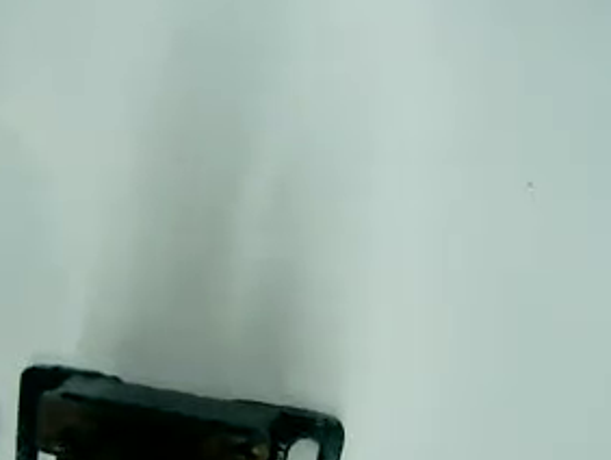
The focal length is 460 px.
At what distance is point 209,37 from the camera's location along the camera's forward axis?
19.9cm

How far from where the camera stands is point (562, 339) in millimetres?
187

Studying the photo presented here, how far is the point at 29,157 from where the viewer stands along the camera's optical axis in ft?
0.599

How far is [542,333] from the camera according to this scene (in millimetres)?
187

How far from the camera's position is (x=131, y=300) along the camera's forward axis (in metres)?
0.174

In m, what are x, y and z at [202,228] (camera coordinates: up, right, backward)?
(0.001, -0.041, -0.182)

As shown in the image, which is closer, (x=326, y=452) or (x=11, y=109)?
(x=326, y=452)

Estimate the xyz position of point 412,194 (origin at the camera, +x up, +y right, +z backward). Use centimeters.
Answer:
(1.6, 4.6, -19.2)

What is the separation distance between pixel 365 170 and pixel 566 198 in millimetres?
103

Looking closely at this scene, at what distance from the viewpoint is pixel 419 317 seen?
0.599 feet

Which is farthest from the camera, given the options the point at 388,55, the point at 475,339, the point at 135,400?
the point at 388,55

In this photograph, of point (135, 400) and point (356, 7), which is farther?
point (356, 7)

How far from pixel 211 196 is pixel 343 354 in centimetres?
8.2

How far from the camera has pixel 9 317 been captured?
16.8 centimetres

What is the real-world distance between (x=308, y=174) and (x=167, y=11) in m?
0.107

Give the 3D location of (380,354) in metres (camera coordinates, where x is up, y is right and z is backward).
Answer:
(-0.048, 0.031, -0.179)

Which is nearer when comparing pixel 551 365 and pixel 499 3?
pixel 551 365

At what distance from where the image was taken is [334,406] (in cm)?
17.3

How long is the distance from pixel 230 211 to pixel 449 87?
0.118 metres

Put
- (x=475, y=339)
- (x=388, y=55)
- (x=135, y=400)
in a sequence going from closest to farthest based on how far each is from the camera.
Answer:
(x=135, y=400) → (x=475, y=339) → (x=388, y=55)

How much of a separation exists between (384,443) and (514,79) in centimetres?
18.3

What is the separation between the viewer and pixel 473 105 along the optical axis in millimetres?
203

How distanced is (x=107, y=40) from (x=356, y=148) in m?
0.127
